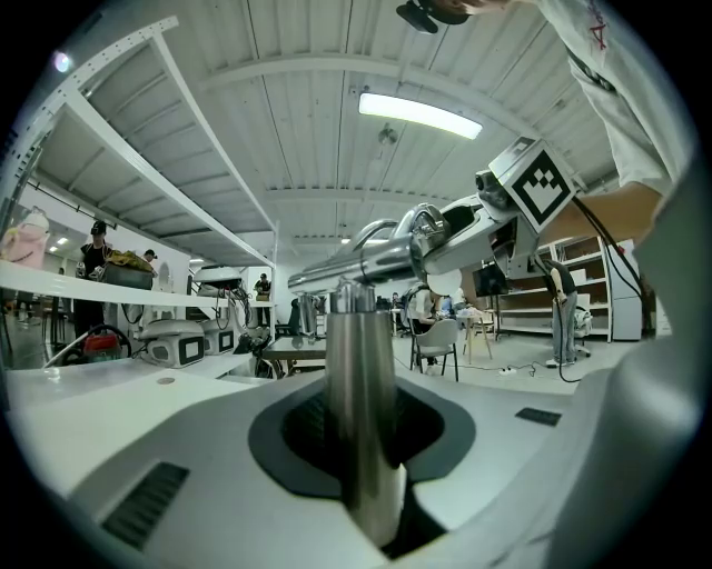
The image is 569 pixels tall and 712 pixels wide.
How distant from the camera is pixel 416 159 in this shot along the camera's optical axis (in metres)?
1.876

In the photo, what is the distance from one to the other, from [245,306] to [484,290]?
4.718 metres

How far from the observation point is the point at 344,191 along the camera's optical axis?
2.488m

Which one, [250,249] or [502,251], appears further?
[250,249]

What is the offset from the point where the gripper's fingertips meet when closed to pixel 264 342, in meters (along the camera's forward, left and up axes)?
(1.113, 0.732, -0.438)

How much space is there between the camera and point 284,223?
349.8 centimetres

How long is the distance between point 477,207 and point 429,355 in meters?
1.767

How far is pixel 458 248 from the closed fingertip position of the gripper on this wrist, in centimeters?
14.6

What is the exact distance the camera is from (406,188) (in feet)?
8.201

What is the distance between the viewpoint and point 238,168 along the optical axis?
1590 millimetres

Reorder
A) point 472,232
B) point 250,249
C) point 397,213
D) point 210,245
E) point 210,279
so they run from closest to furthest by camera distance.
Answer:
1. point 472,232
2. point 210,279
3. point 210,245
4. point 250,249
5. point 397,213

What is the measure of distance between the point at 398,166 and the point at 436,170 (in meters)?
0.590

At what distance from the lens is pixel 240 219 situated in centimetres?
141.3

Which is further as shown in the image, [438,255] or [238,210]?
[238,210]

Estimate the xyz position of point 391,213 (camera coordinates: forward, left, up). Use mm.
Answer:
(3285, -769, 1419)

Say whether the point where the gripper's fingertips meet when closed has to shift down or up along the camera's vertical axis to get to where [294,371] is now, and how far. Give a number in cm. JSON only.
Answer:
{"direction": "down", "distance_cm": 81.5}

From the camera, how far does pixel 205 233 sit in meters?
0.777

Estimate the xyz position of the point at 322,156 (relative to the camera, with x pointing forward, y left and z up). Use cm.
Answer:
(182.3, 40.3, 161.0)

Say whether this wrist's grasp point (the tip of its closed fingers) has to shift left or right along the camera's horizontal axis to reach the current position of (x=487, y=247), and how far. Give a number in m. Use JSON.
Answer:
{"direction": "right", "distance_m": 0.139}

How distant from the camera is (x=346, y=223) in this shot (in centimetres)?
370.1

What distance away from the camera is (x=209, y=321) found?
940mm

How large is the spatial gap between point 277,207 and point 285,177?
2.784ft

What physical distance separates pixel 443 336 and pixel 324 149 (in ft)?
8.230

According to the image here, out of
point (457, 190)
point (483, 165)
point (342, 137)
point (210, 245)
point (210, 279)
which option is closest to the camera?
point (210, 279)

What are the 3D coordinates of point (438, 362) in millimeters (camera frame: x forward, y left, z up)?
(2096, -1204, -1145)

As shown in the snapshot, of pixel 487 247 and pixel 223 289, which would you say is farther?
pixel 223 289

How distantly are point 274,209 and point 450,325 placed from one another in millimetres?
3298
